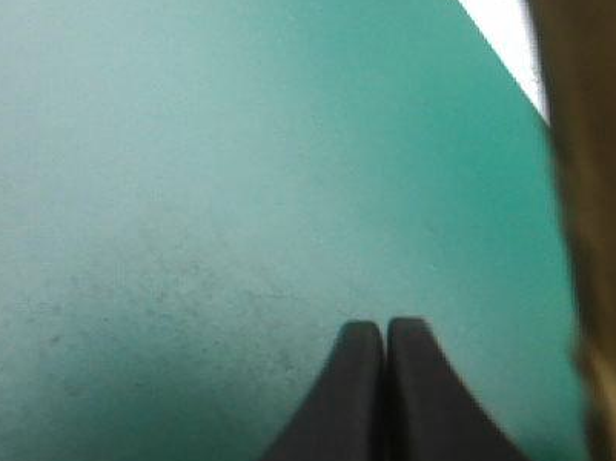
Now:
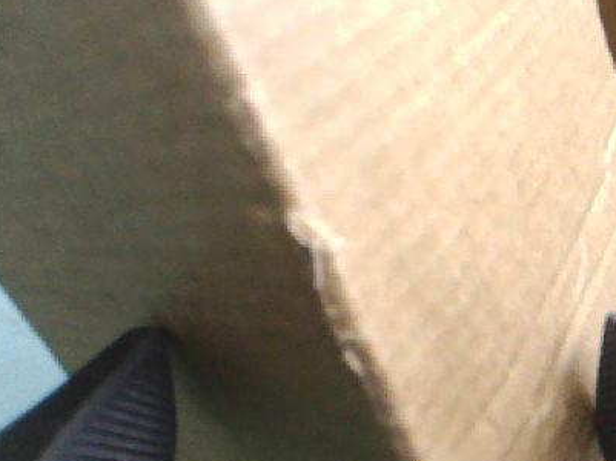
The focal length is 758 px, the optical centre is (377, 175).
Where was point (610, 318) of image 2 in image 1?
moved
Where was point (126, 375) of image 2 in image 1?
on the gripper
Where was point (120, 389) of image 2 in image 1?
on the gripper
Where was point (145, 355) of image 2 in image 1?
on the gripper
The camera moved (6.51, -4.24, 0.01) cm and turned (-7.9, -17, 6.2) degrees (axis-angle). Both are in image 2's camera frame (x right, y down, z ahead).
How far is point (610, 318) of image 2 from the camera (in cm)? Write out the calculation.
Same point in image 1: it moved, so can't triangulate
Depth by eye ≈ 11.4 cm
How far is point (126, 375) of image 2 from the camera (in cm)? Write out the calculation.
Same point in image 1: it moves with the camera, so can't triangulate
Depth by eye ≈ 9.9 cm
